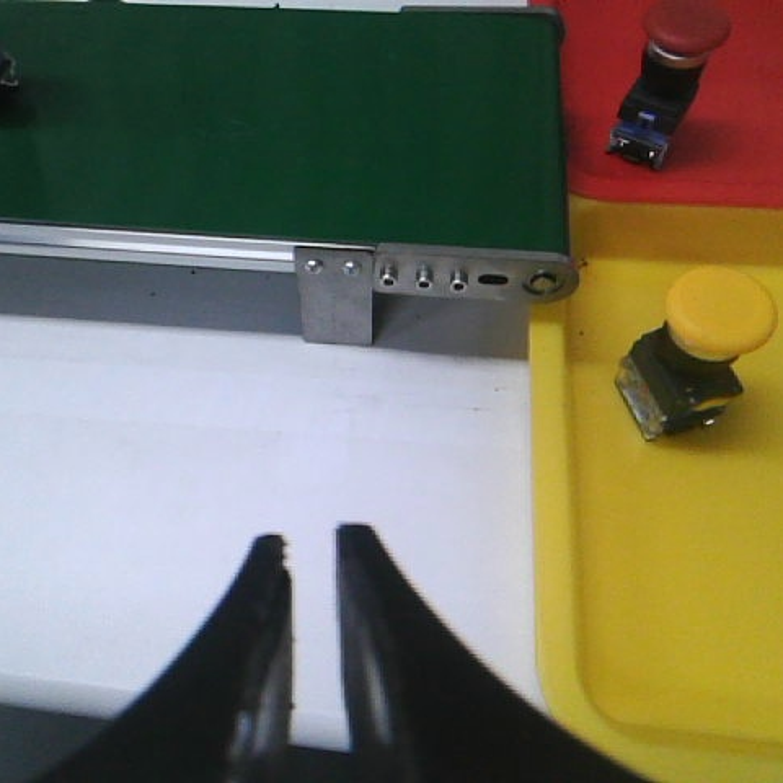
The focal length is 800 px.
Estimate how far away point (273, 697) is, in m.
0.08
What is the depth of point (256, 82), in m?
0.38
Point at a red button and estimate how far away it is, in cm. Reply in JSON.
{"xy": [689, 28], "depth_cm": 36.7}
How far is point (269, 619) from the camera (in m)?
0.09
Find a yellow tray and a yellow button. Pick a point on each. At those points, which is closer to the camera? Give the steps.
Yellow tray: pixel (685, 545), depth ≈ 32.0 cm
Yellow button: pixel (721, 314), depth ≈ 28.8 cm
Depths: 28.8 < 32.0
Answer: yellow button
